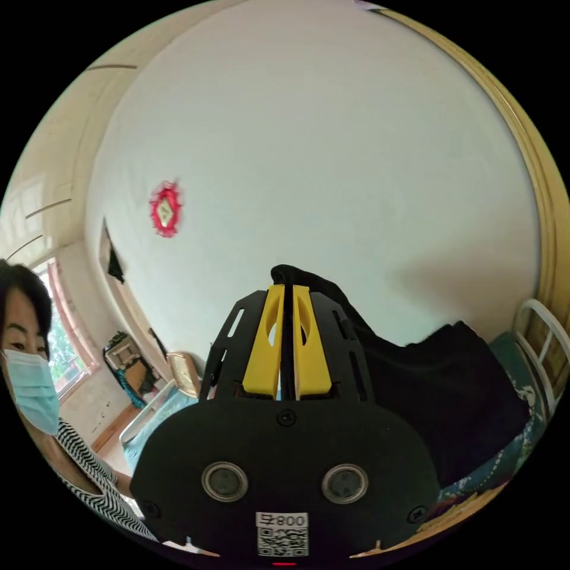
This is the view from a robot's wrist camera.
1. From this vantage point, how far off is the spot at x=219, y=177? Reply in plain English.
The camera's distance to the spot at x=219, y=177 comes out to 44.5 centimetres.
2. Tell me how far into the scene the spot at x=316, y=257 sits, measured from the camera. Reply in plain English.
The distance from the camera to the spot at x=316, y=257 is 43.0 centimetres.
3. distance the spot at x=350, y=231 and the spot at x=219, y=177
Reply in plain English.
In the real scene, the spot at x=350, y=231 and the spot at x=219, y=177 are separated by 44.2 centimetres, point to point.
